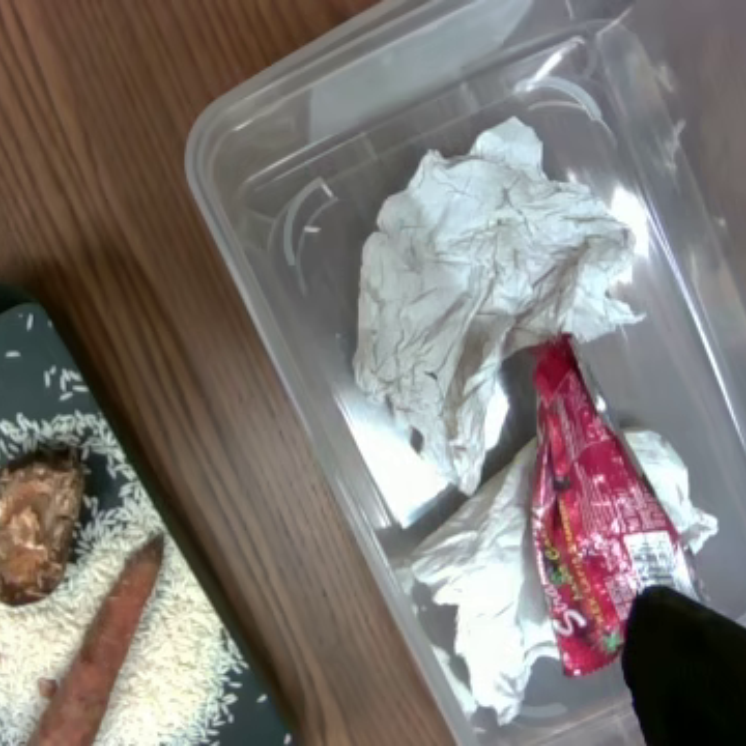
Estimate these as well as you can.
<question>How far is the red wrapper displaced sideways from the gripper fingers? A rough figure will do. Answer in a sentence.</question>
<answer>It comes to 123 millimeters right.</answer>
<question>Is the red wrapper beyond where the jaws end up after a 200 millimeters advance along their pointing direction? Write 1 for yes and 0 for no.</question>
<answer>0</answer>
